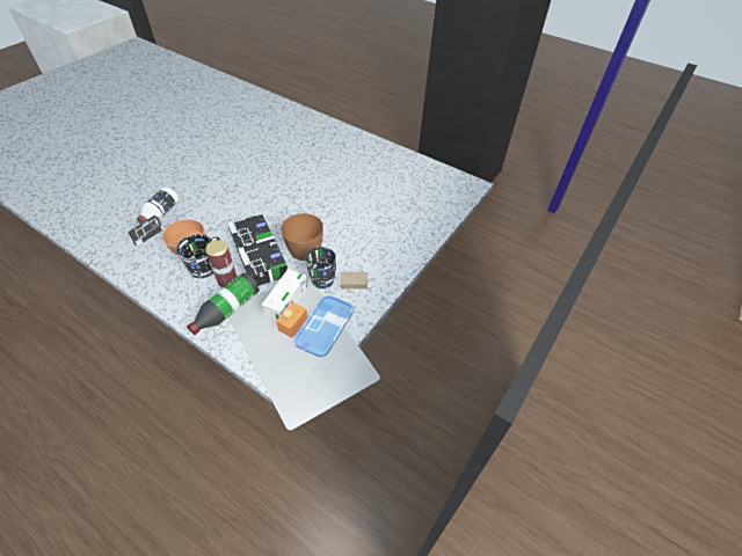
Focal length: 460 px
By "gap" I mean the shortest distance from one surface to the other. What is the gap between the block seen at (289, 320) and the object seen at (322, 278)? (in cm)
8.7 cm
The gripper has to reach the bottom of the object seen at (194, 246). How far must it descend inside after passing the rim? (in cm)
8.1 cm
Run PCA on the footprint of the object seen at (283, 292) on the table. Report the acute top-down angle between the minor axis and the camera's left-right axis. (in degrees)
22°
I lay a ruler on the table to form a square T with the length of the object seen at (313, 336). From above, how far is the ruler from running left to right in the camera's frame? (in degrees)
23°
